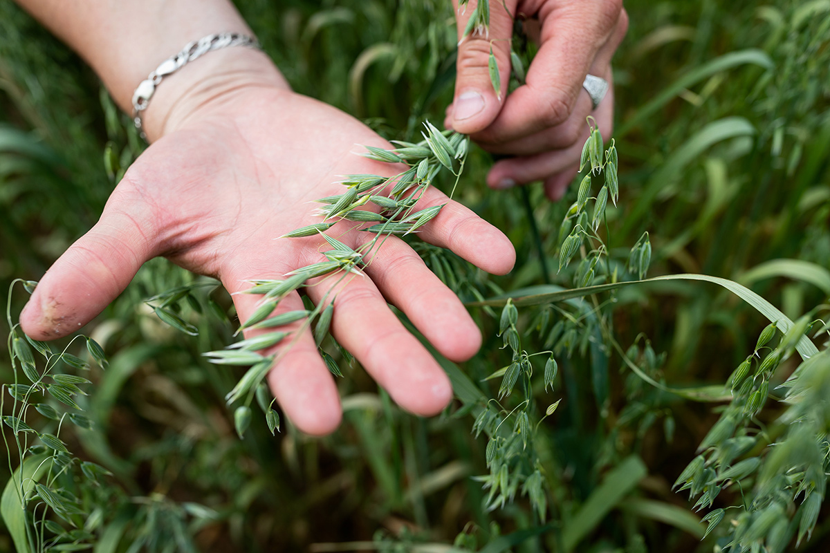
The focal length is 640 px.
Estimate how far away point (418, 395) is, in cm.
17.3
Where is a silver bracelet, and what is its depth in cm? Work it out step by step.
Pixel: (179, 62)
Opposite edges: (133, 102), (237, 32)
Apparent size = √((237 - 133)² + (102 - 32)²) = 125 px
Actual size ≈ 5.8 cm
Depth = focal length × actual size / apparent size = 640 × 5.8 / 125 = 29.7 cm
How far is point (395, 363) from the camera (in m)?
0.179
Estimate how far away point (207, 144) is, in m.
0.250
